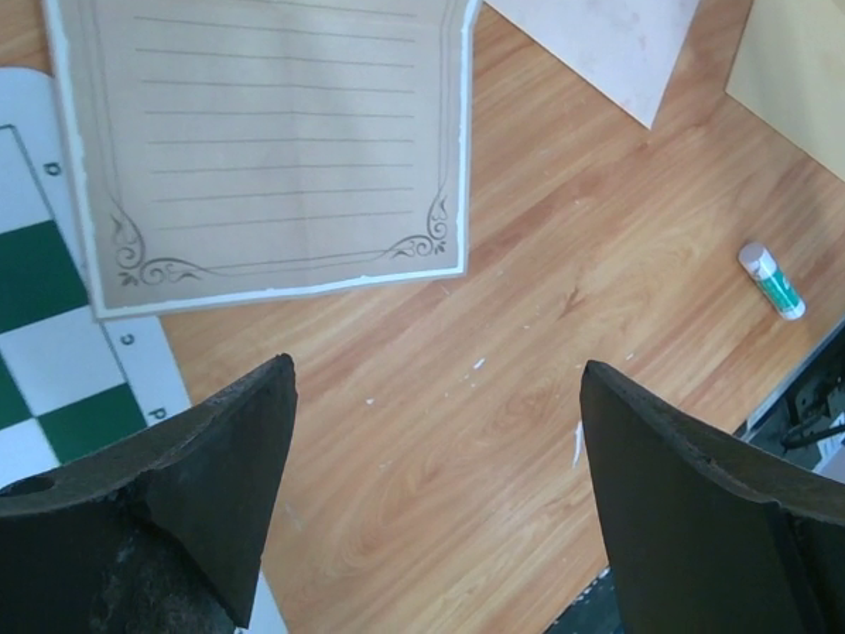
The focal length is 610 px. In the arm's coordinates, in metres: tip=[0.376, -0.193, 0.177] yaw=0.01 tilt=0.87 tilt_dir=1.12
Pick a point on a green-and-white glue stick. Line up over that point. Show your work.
Green-and-white glue stick: at (759, 263)
Going straight down, the gripper lands at: (277, 291)
Offset right in the image ≈ 0.353 m
Offset up in the image ≈ 0.006 m
Image right, in the arm's axes = (cos(yaw), sin(yaw)) = (cos(0.01), sin(0.01)) = (1.000, 0.010)
Image up, in the arm's axes = (-sin(yaw), cos(yaw)) = (-0.010, 1.000)
Move = offset right · image right + offset up · image up = 0.353 · (1.000, 0.010) + 0.006 · (-0.010, 1.000) = (0.353, 0.010) m
Target = tip + move = (0.376, -0.193) + (0.353, 0.010) = (0.729, -0.183) m
Length of the move = √(0.353² + 0.010²) = 0.353 m
Lined up to begin with (within 0.02 m)? 0.353 ≥ 0.02, so no
